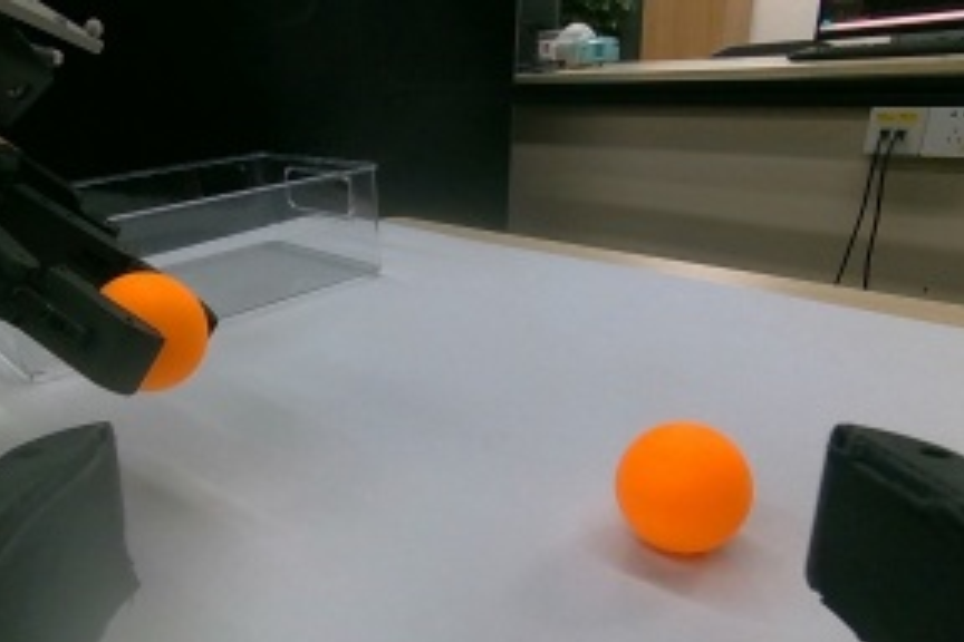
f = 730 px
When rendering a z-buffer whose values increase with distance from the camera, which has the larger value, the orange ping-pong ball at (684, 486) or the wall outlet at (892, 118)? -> the wall outlet
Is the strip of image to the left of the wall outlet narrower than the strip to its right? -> no
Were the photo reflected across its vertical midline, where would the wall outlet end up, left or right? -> left
